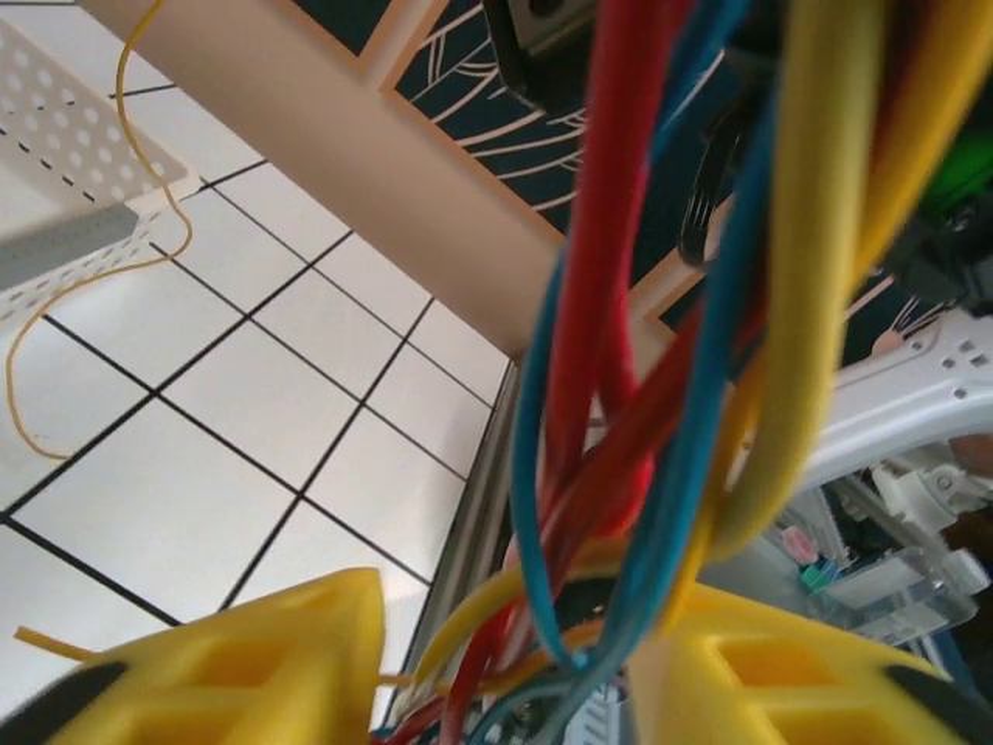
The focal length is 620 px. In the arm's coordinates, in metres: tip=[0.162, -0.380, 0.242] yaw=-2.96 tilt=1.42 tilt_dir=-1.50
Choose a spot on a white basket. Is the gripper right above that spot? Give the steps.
White basket: pixel (62, 140)
Going straight down, the gripper lands: below the image
Error right in the image ≈ -0.193 m
Error up in the image ≈ 0.317 m
Image right, in the arm's axes = (cos(yaw), sin(yaw)) = (cos(-2.96), sin(-2.96)) = (-0.984, -0.181)
Image up, in the arm's axes = (-sin(yaw), cos(yaw)) = (0.181, -0.984)
Move = error right × image right + error up × image up = -0.193 × (-0.984, -0.181) + 0.317 × (0.181, -0.984) = (0.247, -0.277) m
Goal = tip + move = (0.162, -0.380) + (0.247, -0.277) = (0.409, -0.657) m
Distance to move = √(0.247² + (-0.277)²) = 0.371 m
Lined up (within 0.02 m)? 0.371 ≥ 0.02, so no
